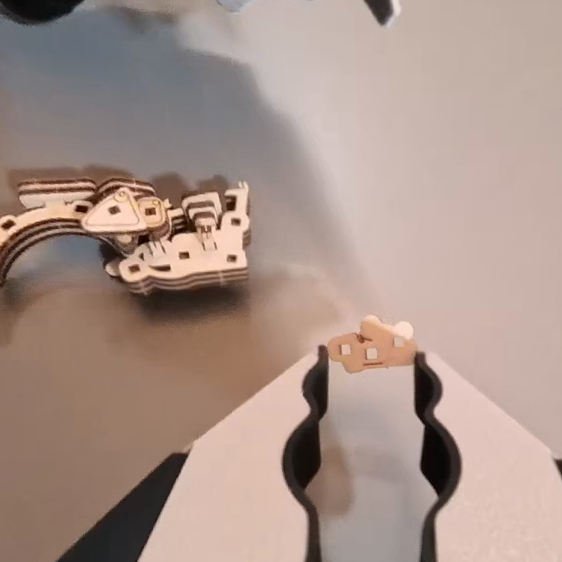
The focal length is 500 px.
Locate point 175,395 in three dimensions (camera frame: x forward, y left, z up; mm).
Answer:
(176, 35, -41)

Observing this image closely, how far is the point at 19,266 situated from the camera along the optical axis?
203 millimetres

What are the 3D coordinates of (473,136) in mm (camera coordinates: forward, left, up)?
(240, -90, 63)

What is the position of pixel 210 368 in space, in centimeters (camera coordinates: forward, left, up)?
(18.1, 2.3, -3.2)

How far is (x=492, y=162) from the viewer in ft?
0.762

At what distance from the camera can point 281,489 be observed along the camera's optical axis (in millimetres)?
80

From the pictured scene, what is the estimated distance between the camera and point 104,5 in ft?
0.904

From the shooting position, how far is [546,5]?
29.0 cm

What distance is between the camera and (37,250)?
0.678ft

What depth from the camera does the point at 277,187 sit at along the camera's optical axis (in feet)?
0.733

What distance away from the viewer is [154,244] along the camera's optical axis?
0.586 ft

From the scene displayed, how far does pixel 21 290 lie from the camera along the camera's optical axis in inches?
7.80
